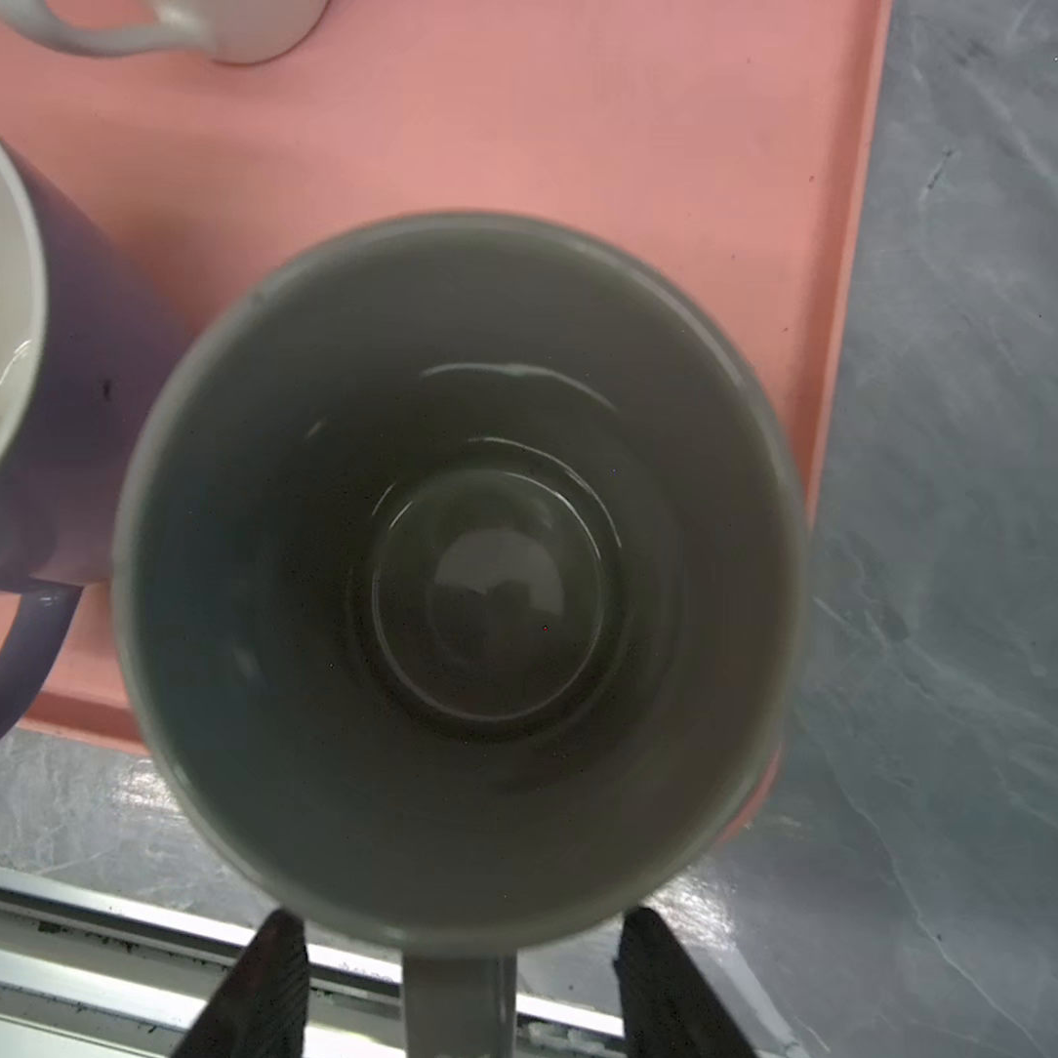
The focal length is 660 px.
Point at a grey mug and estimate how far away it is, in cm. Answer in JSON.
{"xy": [461, 599], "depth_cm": 17.0}
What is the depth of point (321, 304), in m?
0.082
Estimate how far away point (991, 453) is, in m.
0.185
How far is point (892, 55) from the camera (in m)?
0.193
